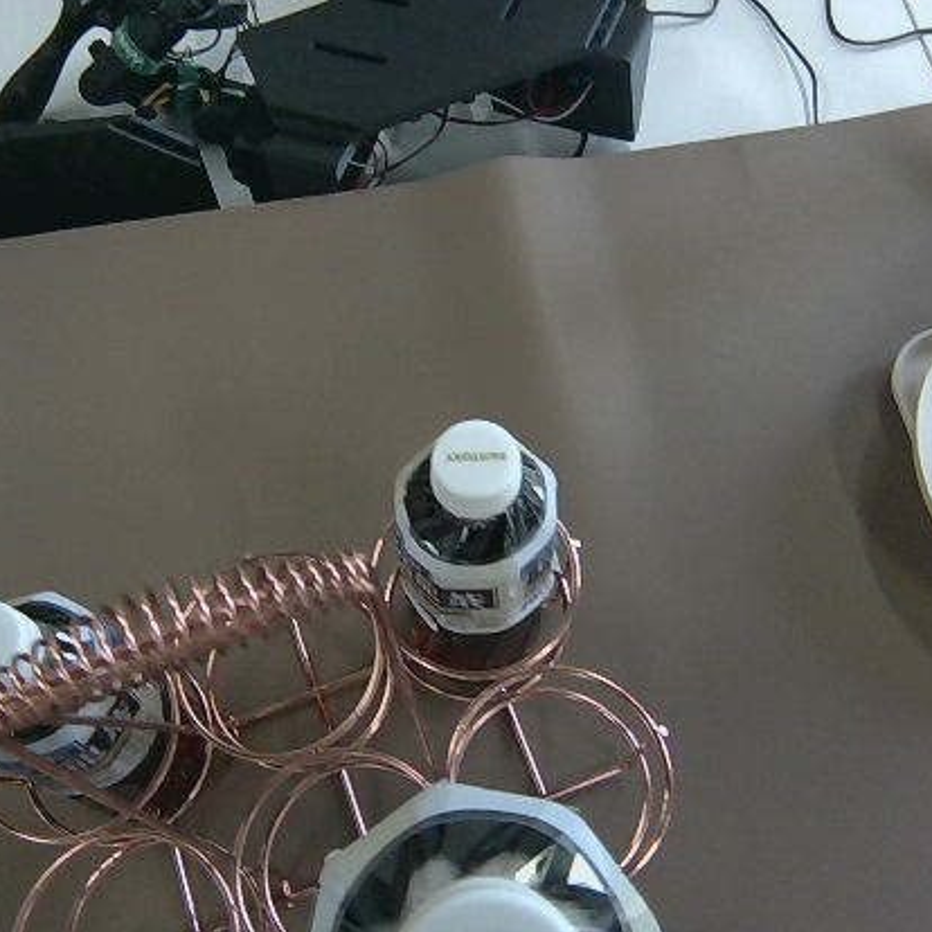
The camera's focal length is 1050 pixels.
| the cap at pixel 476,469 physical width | 1.3 in. |
